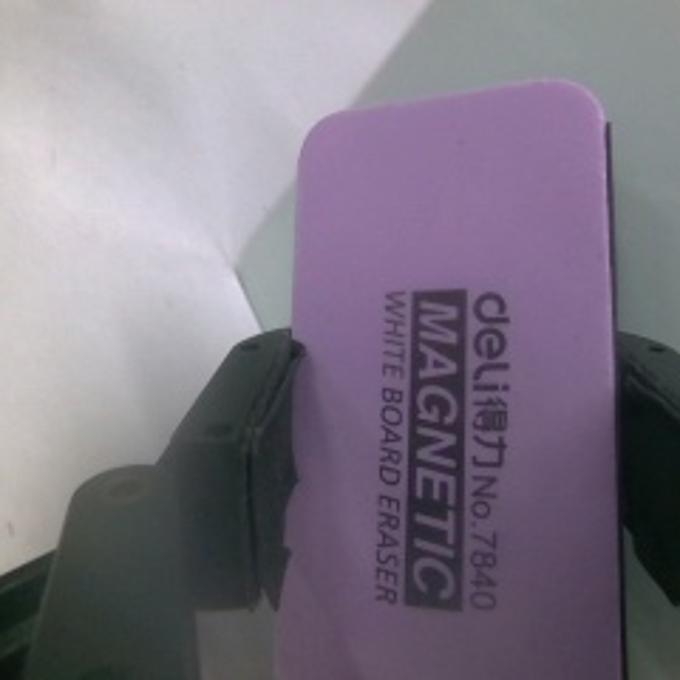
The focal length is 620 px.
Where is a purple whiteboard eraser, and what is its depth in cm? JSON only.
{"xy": [451, 585], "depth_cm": 7.5}
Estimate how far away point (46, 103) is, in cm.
20.3
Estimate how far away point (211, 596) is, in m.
0.071
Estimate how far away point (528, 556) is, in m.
0.073
